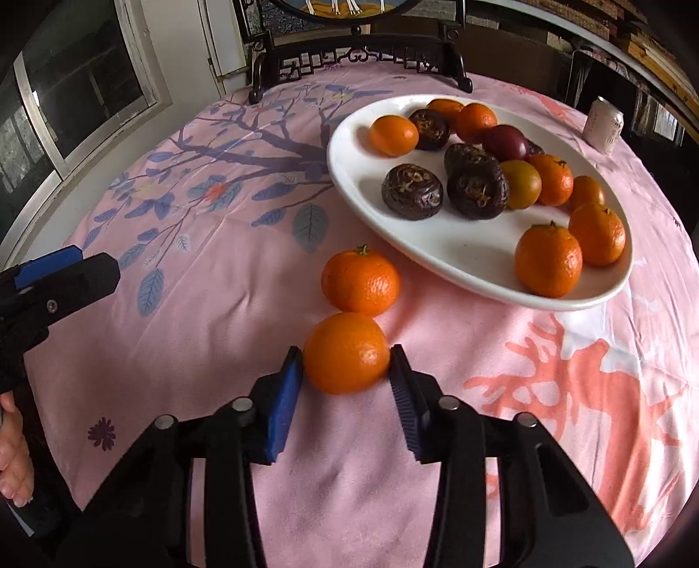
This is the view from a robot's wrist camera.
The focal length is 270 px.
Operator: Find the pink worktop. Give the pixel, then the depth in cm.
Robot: (x=218, y=332), 13.7cm
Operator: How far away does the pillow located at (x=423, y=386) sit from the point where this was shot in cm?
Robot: I don't see a pillow.
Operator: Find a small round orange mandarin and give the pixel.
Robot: (x=347, y=351)
